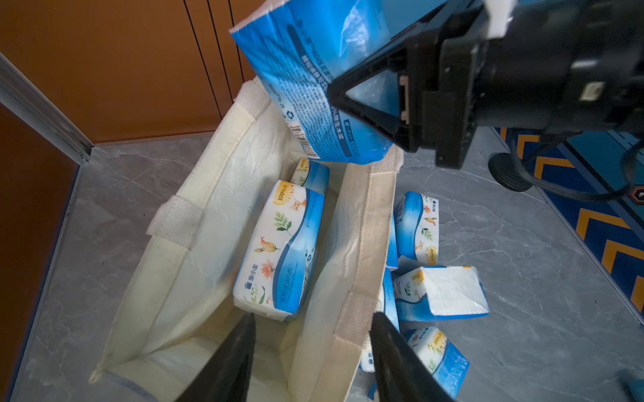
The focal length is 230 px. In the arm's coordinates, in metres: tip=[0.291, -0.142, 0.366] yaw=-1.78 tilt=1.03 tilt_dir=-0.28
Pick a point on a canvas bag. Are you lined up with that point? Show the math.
Canvas bag: at (209, 215)
Spot straight below the gripper: (292, 341)
Offset right in the picture ≈ -0.095 m
Offset up in the picture ≈ 0.097 m
Picture right, in the arm's axes = (cos(yaw), sin(yaw)) = (cos(-1.78), sin(-1.78)) = (-0.208, -0.978)
Picture up, in the arm's axes = (-sin(yaw), cos(yaw)) = (0.978, -0.208)
Move = offset right × picture right + offset up × picture up = -0.095 × (-0.208, -0.978) + 0.097 × (0.978, -0.208) = (0.115, 0.073) m
Target = tip + move = (0.291, -0.142) + (0.115, 0.073) = (0.406, -0.069) m
Distance to move = √(0.115² + 0.073²) = 0.136 m
Lined up (within 0.02 m)? 0.136 ≥ 0.02, so no
